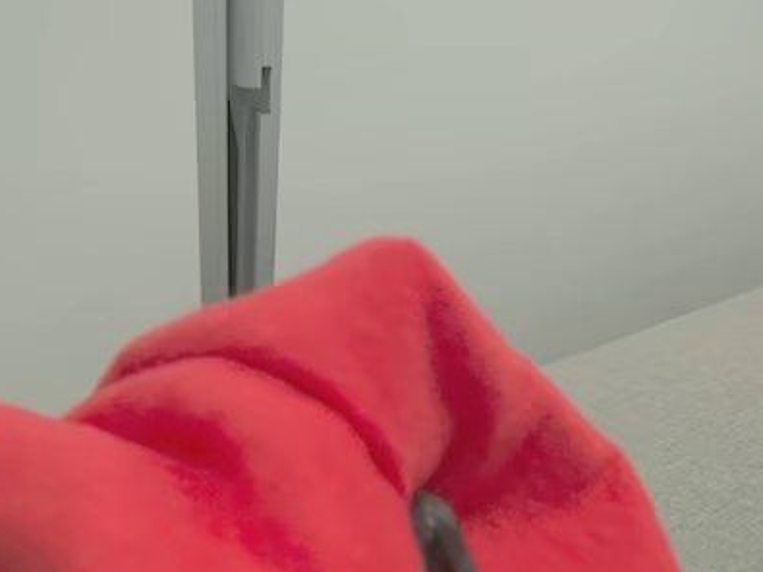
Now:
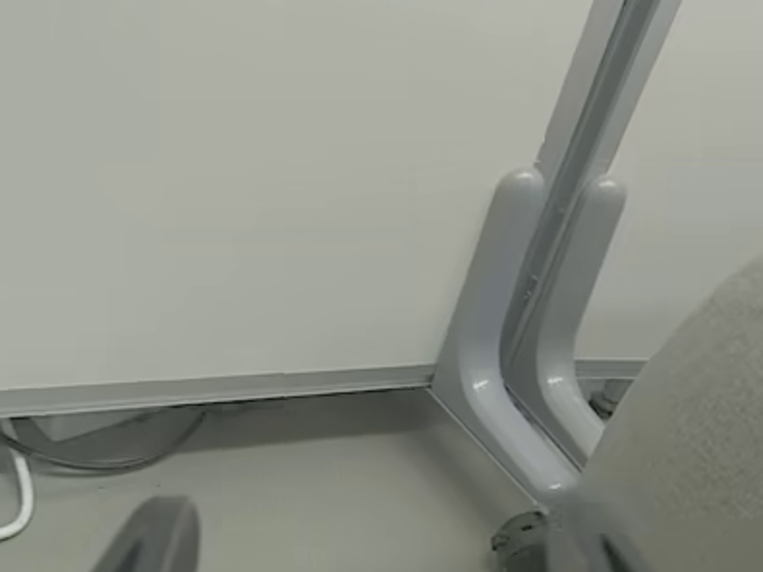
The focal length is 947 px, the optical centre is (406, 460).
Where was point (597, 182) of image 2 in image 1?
hidden
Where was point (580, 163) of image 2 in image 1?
hidden
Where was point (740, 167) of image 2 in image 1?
hidden
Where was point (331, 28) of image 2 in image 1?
out of view
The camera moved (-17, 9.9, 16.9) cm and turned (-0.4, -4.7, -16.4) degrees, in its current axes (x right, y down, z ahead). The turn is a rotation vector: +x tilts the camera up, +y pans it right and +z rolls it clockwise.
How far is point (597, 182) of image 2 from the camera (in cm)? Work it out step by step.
Match in image 1: hidden, so can't triangulate
Depth by eye ≈ 67.6 cm
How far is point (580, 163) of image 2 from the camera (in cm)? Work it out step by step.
Match in image 1: hidden, so can't triangulate
Depth by eye ≈ 66.3 cm
